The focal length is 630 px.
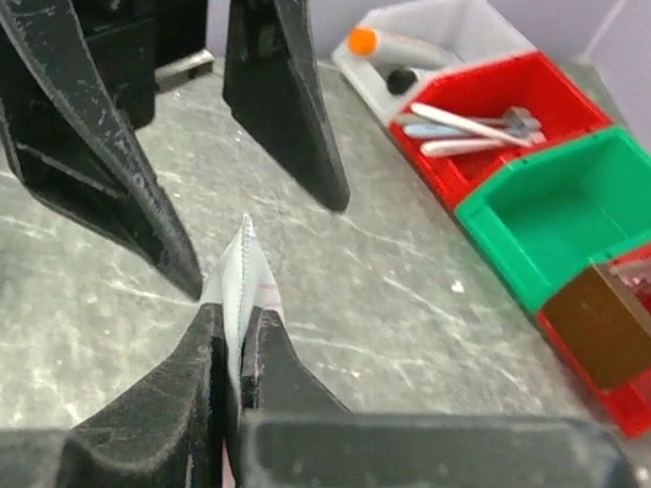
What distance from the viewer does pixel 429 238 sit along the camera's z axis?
0.62 meters

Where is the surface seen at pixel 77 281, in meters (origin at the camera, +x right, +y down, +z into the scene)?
(-0.217, 0.032, 0.533)

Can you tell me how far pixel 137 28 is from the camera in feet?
0.68

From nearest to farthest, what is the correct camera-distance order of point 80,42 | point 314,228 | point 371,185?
point 80,42, point 314,228, point 371,185

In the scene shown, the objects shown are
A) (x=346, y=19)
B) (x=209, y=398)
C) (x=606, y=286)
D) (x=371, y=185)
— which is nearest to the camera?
(x=209, y=398)

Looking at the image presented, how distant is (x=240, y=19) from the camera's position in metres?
0.23

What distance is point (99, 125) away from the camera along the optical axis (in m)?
0.17

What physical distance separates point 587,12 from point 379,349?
1.757 feet

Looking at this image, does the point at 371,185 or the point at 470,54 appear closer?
the point at 371,185

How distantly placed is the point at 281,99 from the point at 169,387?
0.523 feet

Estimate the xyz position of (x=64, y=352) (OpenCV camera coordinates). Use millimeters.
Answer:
(-212, 88, 495)

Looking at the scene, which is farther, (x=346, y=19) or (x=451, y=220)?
(x=346, y=19)

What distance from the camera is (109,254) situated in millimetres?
554

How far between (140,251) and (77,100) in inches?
2.29

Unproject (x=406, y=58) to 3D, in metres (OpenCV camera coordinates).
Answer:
(0.088, -0.207, 0.714)

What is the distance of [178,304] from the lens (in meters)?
0.54

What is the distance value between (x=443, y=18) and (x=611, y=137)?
242 millimetres

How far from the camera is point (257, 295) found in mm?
133

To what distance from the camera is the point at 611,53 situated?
2.691 feet

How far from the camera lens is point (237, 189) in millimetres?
618

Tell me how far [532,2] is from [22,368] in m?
0.69

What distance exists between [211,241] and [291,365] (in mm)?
487

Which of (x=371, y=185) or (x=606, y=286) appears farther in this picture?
(x=371, y=185)
